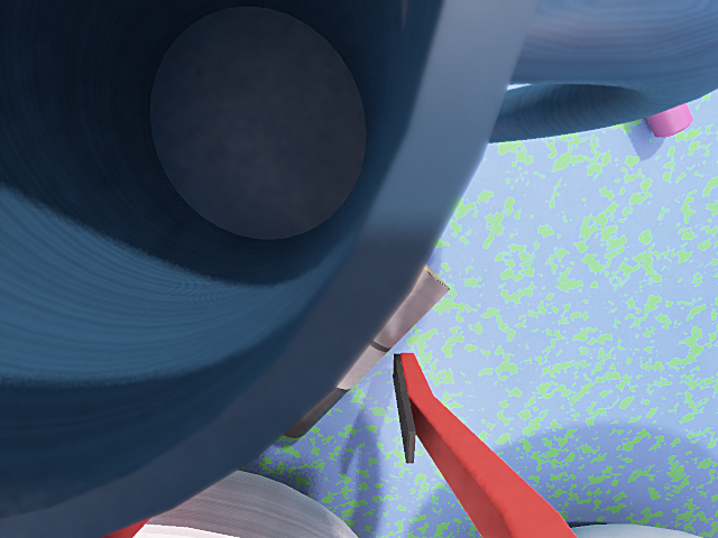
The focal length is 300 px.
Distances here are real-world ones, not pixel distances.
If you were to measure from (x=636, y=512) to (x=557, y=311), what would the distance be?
4.57 inches

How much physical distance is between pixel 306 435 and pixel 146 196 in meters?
0.10

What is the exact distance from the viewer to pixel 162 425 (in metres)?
0.02

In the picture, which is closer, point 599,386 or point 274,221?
point 274,221

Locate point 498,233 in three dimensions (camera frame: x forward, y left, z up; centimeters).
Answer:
(10.1, -4.6, 1.2)

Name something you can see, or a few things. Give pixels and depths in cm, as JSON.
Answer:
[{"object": "mug", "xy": [236, 167], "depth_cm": 9.0}]

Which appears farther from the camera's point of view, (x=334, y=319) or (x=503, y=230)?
(x=503, y=230)

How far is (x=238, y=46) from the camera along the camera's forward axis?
3.19 inches

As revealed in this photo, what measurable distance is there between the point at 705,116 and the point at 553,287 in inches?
2.58

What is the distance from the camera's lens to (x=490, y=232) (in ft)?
0.33

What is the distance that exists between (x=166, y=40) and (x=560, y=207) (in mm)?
123

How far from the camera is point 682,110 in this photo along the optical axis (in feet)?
0.27

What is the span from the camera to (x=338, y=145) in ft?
0.29

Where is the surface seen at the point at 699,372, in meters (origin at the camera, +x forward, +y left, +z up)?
(0.118, -0.132, -0.040)

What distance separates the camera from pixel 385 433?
124 mm

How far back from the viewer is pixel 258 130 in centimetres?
8.7

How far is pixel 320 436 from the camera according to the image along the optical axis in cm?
12.4

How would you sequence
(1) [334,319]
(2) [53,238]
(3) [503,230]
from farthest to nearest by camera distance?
(3) [503,230] → (2) [53,238] → (1) [334,319]
